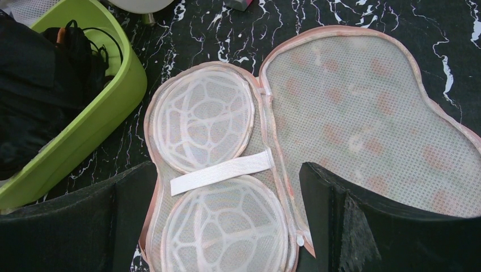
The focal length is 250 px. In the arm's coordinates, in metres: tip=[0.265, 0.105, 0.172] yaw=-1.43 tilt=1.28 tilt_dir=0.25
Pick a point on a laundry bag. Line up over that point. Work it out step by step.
Laundry bag: pixel (363, 101)
Where the gripper would land: (273, 198)
Error right in the image ≈ 0.112 m
Error up in the image ≈ 0.109 m
Image right, in the arm's axes = (cos(yaw), sin(yaw)) = (cos(-1.43), sin(-1.43)) = (0.140, -0.990)
Image up, in the arm's axes = (-sin(yaw), cos(yaw)) = (0.990, 0.140)
Move = error right · image right + error up · image up = 0.112 · (0.140, -0.990) + 0.109 · (0.990, 0.140) = (0.124, -0.096) m
Target = tip + move = (0.265, 0.105) + (0.124, -0.096) = (0.389, 0.009) m
Distance to move = √(0.124² + (-0.096)²) = 0.157 m
Already lined up (within 0.02 m)? 0.157 ≥ 0.02, so no
